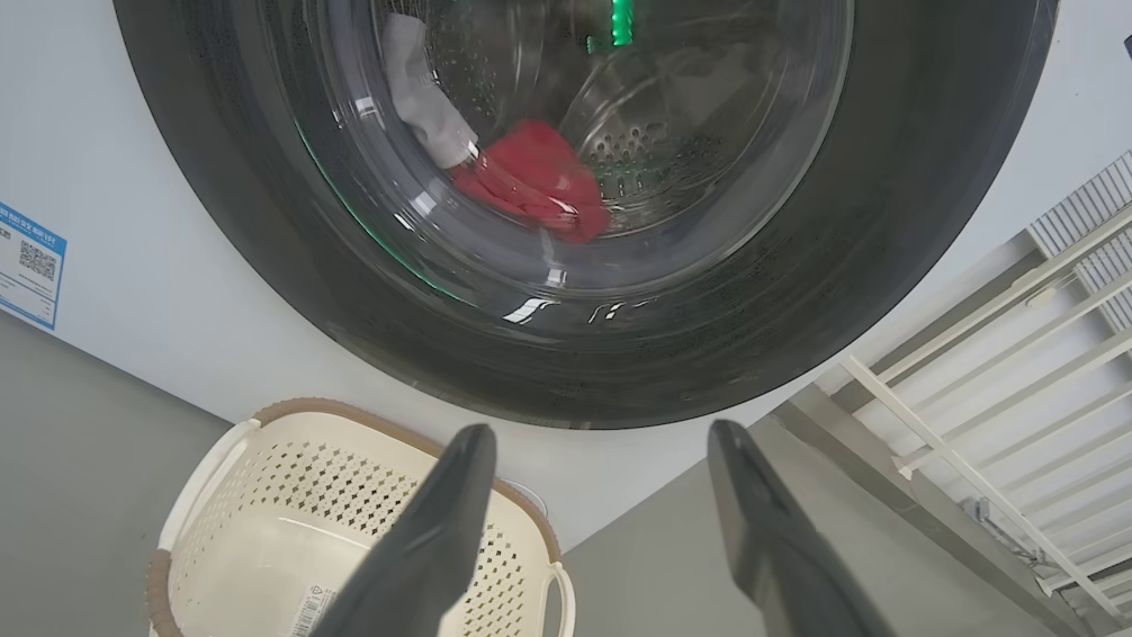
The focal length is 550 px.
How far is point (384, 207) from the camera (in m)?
0.362
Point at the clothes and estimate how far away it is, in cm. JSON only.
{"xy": [533, 180], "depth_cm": 44.7}
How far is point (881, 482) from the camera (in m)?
1.594
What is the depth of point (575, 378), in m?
0.401
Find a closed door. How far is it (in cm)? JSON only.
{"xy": [927, 180], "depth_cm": 31.2}
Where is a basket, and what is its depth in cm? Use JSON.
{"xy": [307, 467], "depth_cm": 48.8}
